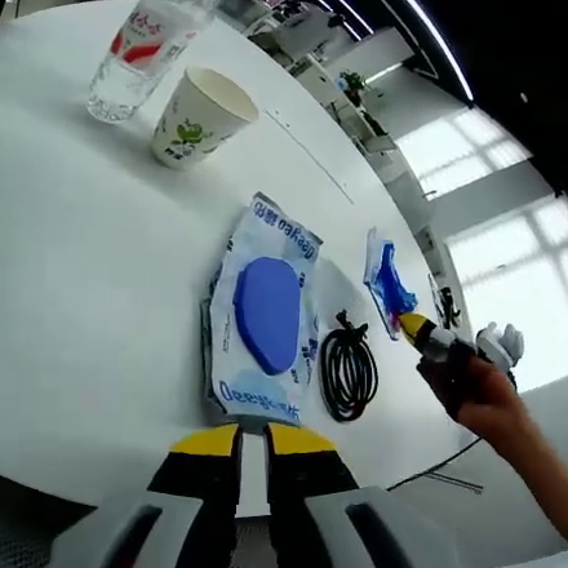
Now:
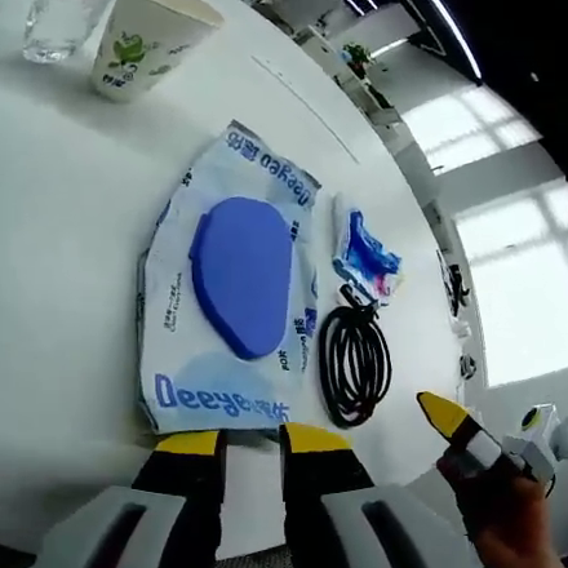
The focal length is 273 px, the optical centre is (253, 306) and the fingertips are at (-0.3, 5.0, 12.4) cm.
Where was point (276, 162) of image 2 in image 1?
[290, 225]
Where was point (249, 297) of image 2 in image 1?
[273, 331]
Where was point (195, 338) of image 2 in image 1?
[240, 359]
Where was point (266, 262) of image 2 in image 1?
[282, 305]
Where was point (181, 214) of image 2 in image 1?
[228, 273]
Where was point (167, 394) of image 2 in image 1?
[226, 393]
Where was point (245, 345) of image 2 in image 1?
[271, 364]
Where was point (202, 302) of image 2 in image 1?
[242, 335]
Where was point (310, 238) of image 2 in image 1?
[313, 284]
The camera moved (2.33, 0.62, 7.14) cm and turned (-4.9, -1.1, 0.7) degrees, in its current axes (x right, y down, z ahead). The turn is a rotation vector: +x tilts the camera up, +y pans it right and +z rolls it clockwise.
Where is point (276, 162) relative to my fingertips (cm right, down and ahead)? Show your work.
Same point in image 1: (290, 225)
Lens distortion: too large to triangulate
Estimated depth: about 20.0 cm
Right of the camera: about 1.9 cm
Down from the camera: about -11.7 cm
From the fingertips = (right, down, depth) - fingertips = (1.9, -11.7, 20.0) - (-0.3, 5.0, 12.4) = (2.2, -16.7, 7.6) cm
Is that point where the fingertips would close? no
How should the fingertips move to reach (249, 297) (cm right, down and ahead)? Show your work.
Same point in image 1: (273, 331)
Lens distortion: small
With the camera's turn undone = (273, 331) rotated by (4.9, 1.1, -0.7) degrees = (278, 307)
Parallax in x = 278 - 249 = 29 px
Pixels from centre = 278 - 253 = 25 px
Depth = (focal length * move right - pixels from centre * move ahead) / parallax = (273 * 2.33 - 25 * 7.14) / 29 = (636.09 - 178.5) / 29 = 457.59 / 29 = 15.8 cm
Right of the camera = (x - centre x) * depth / focal length = (249 - 253) * 15.8 / 273 = -0.2 cm
Down from the camera = (y - centre y) * depth / focal length = (297 - 306) * 15.8 / 273 = -0.5 cm
From the fingertips = (right, down, depth) - fingertips = (-0.2, -0.5, 15.8) - (-0.3, 5.0, 12.4) = (0.1, -5.5, 3.4) cm
Is that point where the fingertips would close? no
